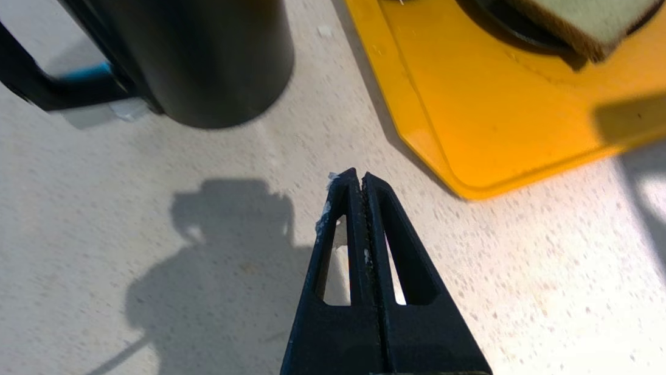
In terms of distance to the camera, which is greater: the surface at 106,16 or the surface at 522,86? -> The surface at 522,86
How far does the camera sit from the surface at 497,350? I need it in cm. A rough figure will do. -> Approximately 31 cm
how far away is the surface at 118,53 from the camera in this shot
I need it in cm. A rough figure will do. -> Approximately 26 cm
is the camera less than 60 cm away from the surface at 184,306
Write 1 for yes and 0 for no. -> 1
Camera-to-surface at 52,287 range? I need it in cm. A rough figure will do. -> Approximately 31 cm
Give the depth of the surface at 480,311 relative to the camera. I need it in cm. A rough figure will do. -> Approximately 32 cm
